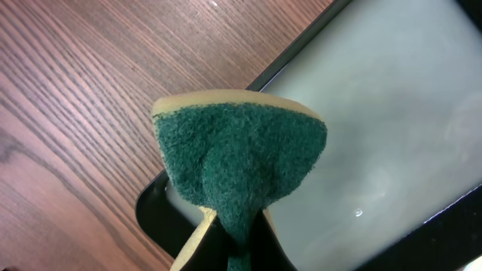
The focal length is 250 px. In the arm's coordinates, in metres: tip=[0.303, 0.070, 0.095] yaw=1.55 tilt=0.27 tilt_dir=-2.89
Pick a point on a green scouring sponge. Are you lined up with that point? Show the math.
Green scouring sponge: at (242, 138)
Going straight down, the gripper lands at: (238, 222)
Gap right in the picture ~ 0.001 m
Gap up in the picture ~ 0.037 m
Picture right, in the arm's axes = (cos(yaw), sin(yaw)) = (cos(1.55), sin(1.55)) = (0.021, 1.000)
Picture up, in the arm's axes = (-sin(yaw), cos(yaw)) = (-1.000, 0.021)
Move = gap right * picture right + gap up * picture up = 0.001 * (0.021, 1.000) + 0.037 * (-1.000, 0.021) = (-0.037, 0.002) m
Goal = tip + move = (0.303, 0.070) + (-0.037, 0.002) = (0.266, 0.072) m
Length of the move = sqrt((-0.037)**2 + 0.002**2) = 0.037 m
Lined up (within 0.02 m)? 0.037 >= 0.02, so no
